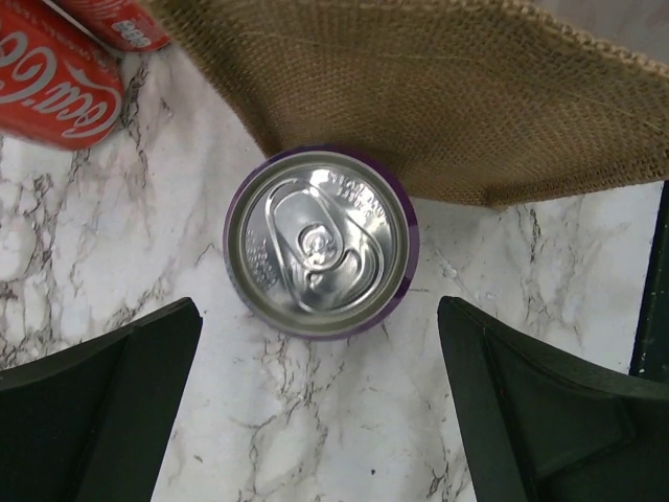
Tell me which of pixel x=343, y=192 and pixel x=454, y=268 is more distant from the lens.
pixel x=454, y=268
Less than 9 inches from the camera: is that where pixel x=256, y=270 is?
Yes.
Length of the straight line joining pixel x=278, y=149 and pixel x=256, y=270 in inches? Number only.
3.9
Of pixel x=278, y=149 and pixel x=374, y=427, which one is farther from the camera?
pixel x=374, y=427
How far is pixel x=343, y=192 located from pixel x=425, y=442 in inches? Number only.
7.2
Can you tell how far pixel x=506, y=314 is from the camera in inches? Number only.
9.2
